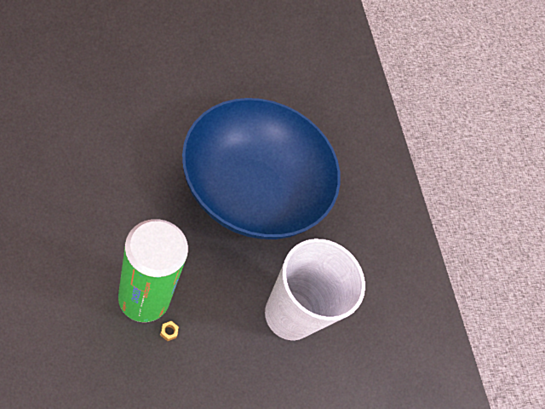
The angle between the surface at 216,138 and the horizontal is 43°.
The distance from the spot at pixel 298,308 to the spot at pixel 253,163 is 239 mm.
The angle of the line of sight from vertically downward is 33°.
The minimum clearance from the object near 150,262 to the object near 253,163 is 72 mm.
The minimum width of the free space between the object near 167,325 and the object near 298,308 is 94 mm.
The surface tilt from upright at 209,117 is 18°.
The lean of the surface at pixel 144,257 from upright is 90°.
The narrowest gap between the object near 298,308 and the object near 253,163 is 35 mm.
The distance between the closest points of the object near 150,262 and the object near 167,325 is 8 mm.
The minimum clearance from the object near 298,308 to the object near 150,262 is 91 mm.
